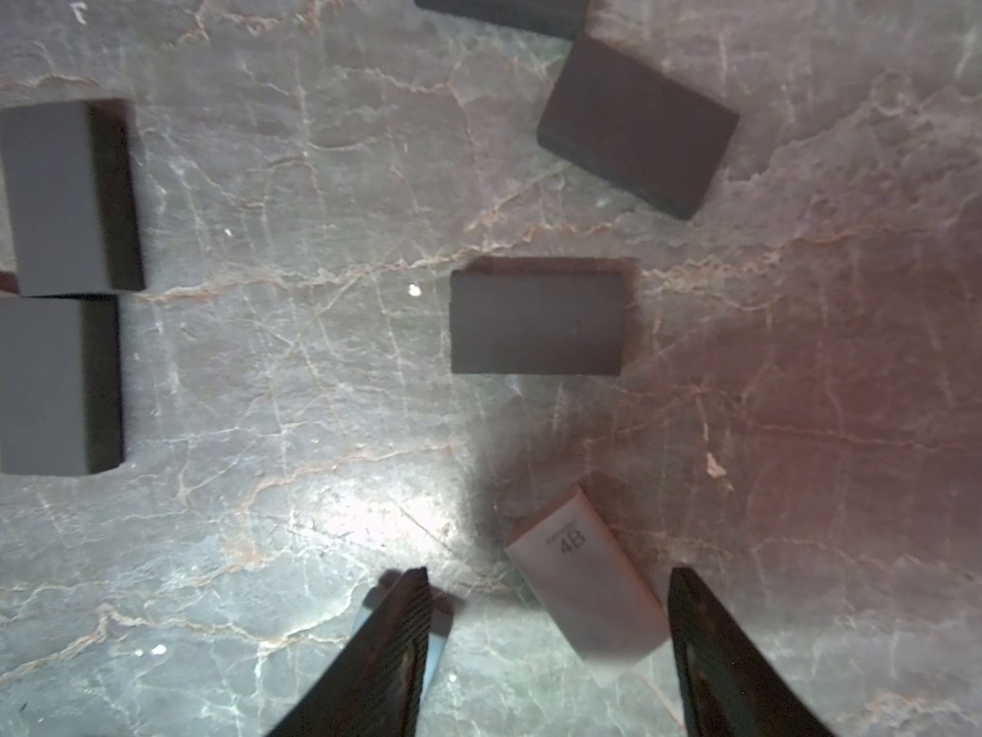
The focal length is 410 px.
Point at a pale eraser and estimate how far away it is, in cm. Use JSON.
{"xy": [604, 607], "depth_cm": 11.0}
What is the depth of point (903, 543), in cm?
11.6
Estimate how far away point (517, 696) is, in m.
0.122
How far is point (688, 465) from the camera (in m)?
0.116
